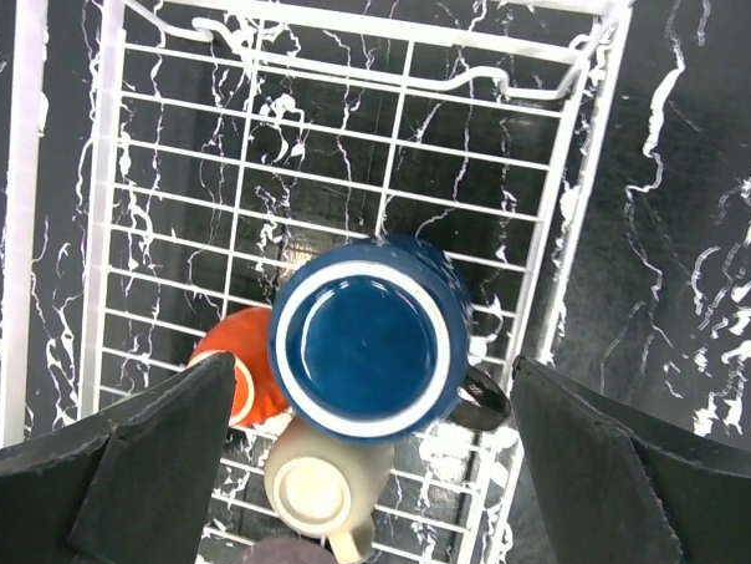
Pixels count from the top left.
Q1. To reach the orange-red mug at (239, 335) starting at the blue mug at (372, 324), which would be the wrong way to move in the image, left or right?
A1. Right.

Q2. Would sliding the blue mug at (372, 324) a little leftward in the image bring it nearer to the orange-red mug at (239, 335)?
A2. Yes.

